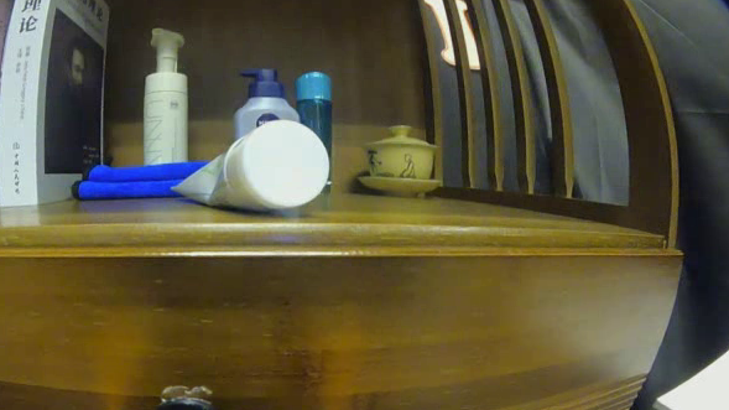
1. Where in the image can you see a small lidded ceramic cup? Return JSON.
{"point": [401, 157]}
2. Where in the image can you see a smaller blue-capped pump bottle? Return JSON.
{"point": [263, 105]}
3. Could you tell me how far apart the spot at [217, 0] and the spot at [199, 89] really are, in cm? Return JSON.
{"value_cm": 15.6}
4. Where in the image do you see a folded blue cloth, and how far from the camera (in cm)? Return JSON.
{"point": [135, 175], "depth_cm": 28.1}
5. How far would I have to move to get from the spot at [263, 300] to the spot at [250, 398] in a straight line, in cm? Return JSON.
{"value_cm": 4.4}
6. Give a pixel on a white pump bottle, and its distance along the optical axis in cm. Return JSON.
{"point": [165, 102], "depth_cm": 34.0}
